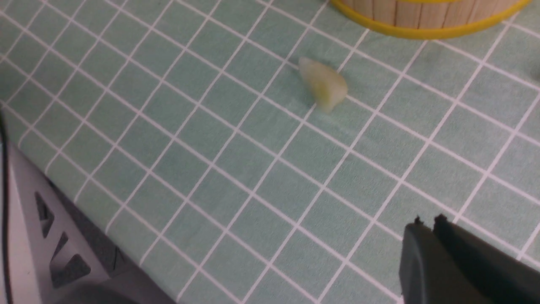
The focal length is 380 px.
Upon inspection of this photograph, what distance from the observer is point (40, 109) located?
41.4 cm

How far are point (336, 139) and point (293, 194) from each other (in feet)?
0.194

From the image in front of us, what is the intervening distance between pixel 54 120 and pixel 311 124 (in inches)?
10.83

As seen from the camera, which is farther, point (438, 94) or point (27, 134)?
point (27, 134)

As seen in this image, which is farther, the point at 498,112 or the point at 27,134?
the point at 27,134

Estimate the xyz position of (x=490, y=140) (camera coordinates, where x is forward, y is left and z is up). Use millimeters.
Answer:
(295, -163, 14)

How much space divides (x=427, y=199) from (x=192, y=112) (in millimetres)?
222

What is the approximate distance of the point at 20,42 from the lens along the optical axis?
44.3 centimetres

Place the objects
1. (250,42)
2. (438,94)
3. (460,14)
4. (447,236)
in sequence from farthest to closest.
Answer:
1. (250,42)
2. (438,94)
3. (460,14)
4. (447,236)

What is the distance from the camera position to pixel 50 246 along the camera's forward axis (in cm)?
49.0

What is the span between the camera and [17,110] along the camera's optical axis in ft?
1.384

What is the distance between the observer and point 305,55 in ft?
1.144

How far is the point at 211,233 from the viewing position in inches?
13.20

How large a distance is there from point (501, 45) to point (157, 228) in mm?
331

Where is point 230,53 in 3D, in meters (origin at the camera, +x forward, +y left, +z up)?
(0.369, 0.046, 0.102)

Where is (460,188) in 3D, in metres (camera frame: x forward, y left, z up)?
(0.294, -0.139, -0.023)

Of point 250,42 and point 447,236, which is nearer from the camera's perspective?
point 447,236

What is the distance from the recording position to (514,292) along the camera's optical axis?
78 mm

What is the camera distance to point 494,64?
307 millimetres

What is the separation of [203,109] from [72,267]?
0.356 m

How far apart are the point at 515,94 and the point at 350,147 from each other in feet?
0.432

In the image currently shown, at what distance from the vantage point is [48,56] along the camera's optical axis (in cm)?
42.8

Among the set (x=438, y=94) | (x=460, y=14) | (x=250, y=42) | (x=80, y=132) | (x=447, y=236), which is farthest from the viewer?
(x=80, y=132)
